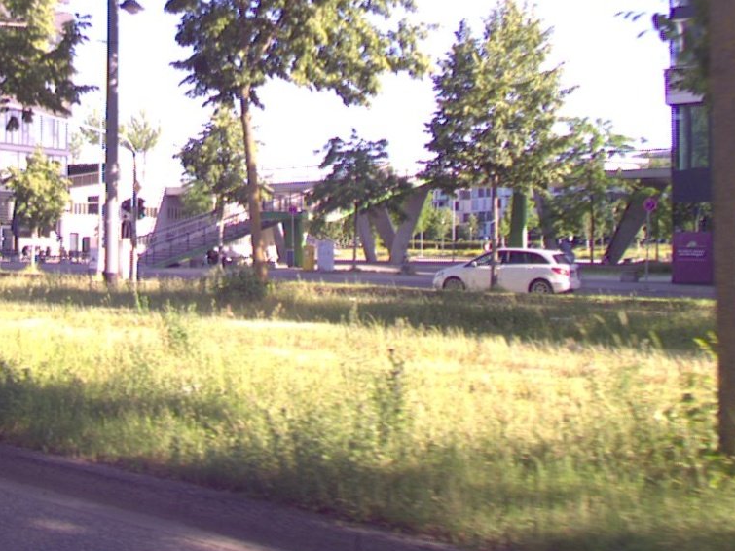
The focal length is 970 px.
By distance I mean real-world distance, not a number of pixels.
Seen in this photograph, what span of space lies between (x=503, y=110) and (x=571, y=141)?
9.04 ft

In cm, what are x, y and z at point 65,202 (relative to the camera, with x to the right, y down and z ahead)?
(-1236, -286, 3881)

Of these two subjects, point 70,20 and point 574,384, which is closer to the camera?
point 574,384

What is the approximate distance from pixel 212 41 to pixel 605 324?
11.8m

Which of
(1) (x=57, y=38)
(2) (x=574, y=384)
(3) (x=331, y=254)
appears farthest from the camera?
(3) (x=331, y=254)

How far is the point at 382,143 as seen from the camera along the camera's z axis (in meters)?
51.2

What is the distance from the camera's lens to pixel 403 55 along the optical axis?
804 inches

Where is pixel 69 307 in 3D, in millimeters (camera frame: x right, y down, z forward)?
(-5387, 594, 17208)

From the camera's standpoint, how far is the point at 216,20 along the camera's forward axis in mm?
21968

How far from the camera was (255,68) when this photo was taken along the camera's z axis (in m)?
19.9

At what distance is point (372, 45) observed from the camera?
20.4 meters

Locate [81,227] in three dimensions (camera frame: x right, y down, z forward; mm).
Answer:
(-22242, -3557, 73831)

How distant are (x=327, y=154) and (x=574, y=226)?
15.6 m

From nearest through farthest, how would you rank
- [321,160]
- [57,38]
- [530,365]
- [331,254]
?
[530,365] < [57,38] < [331,254] < [321,160]

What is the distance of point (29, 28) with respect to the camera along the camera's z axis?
73.5ft

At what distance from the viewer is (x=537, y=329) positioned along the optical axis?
14.7m

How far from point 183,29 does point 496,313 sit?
35.6 ft

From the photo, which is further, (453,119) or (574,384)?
(453,119)

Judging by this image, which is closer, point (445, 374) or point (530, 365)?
point (445, 374)

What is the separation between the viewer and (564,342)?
1310 centimetres

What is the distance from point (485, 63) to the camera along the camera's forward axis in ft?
93.1

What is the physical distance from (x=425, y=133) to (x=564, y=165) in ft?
14.3

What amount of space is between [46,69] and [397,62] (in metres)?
8.20
